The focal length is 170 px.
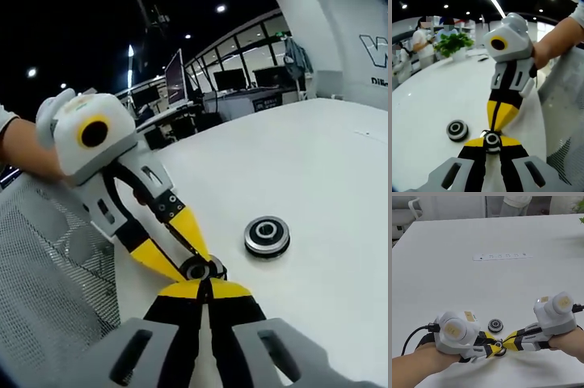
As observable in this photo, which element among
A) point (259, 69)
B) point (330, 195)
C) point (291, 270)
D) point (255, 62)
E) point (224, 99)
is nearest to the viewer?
point (291, 270)

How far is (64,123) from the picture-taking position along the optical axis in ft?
0.294

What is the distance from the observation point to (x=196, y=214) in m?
0.227

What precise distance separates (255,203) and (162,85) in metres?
5.459

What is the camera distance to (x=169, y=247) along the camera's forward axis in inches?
7.59

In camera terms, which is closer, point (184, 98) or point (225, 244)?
point (225, 244)

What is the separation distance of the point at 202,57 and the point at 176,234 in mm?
5337

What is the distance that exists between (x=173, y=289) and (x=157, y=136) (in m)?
3.666

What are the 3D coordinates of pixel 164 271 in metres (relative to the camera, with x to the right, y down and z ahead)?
(-0.023, 0.059, 0.121)

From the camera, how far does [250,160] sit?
304 millimetres

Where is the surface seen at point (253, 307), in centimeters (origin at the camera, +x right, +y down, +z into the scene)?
(2.8, 5.4, 6.5)

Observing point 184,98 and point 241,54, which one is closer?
point 184,98

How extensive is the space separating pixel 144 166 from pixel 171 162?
29.2 cm

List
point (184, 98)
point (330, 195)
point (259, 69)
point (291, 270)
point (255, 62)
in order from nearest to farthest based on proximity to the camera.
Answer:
1. point (291, 270)
2. point (330, 195)
3. point (184, 98)
4. point (259, 69)
5. point (255, 62)

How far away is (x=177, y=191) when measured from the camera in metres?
0.300

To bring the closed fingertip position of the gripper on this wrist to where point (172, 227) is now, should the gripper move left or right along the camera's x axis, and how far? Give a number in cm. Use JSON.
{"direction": "left", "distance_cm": 2.6}

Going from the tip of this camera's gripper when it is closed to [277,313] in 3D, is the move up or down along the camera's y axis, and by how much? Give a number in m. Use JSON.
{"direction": "down", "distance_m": 0.024}

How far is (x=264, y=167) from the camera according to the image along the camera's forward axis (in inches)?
10.52

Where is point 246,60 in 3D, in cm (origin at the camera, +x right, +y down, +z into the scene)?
(113.3, -296.0, 280.8)

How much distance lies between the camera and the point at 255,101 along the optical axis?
1.711 meters

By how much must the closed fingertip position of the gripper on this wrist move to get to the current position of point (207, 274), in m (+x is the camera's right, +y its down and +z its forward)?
(0.002, -0.001, 0.003)

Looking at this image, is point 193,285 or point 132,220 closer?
point 193,285

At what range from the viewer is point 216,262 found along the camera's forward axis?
0.133 m

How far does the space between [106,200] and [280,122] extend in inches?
20.80

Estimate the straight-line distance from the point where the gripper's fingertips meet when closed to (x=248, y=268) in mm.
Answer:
42

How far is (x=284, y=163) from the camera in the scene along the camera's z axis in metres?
0.257

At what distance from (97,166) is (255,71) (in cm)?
331.3
